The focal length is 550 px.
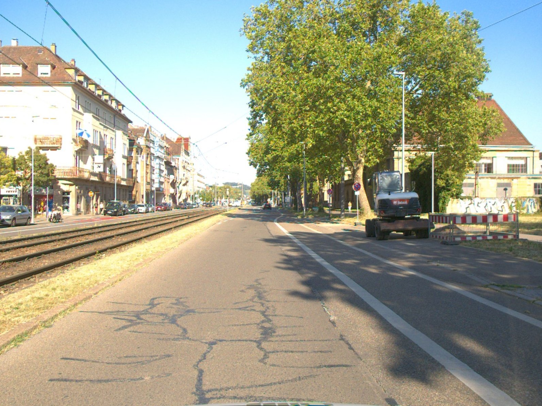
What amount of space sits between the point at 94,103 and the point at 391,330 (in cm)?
7617

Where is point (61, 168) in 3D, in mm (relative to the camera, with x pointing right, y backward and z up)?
(-25586, -66458, 3987)

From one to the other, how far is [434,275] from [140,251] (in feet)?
27.8

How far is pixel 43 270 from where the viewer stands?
12024 millimetres

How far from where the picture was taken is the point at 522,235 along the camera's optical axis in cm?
2222

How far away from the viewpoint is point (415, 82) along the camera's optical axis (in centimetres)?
3731

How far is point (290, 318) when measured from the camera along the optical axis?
740 centimetres

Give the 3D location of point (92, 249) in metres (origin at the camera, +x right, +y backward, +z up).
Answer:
(-6.01, -18.31, -1.50)

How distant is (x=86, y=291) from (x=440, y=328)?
5.35m

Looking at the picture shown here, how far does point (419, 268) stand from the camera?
1407 centimetres

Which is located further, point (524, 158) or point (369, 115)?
point (524, 158)

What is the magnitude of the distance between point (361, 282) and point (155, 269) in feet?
14.9

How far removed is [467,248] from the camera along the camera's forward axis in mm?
18528

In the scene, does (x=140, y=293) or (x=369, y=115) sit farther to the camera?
(x=369, y=115)

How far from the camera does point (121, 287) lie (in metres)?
9.62

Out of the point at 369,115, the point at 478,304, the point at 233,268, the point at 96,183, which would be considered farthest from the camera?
the point at 96,183

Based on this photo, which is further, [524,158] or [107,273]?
[524,158]

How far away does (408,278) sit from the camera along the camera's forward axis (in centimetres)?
1192

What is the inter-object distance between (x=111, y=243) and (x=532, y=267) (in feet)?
48.3

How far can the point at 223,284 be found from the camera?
33.3 feet

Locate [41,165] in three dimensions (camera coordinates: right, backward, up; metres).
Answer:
(-25.06, -59.26, 3.88)

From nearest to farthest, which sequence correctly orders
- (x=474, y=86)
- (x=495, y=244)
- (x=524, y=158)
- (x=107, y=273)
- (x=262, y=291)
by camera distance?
(x=262, y=291) → (x=107, y=273) → (x=495, y=244) → (x=474, y=86) → (x=524, y=158)

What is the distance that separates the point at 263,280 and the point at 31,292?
430cm
